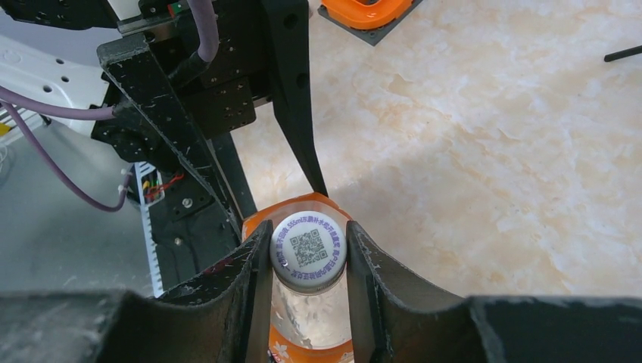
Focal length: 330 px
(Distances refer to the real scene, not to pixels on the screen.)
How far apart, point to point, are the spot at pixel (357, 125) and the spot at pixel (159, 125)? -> 30.5 cm
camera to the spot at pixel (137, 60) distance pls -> 13.6 cm
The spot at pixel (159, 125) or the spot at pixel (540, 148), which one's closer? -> The spot at pixel (159, 125)
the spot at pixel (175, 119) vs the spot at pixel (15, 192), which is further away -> The spot at pixel (15, 192)
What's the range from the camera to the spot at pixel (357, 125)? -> 43.2 cm
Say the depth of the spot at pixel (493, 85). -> 39.7 cm
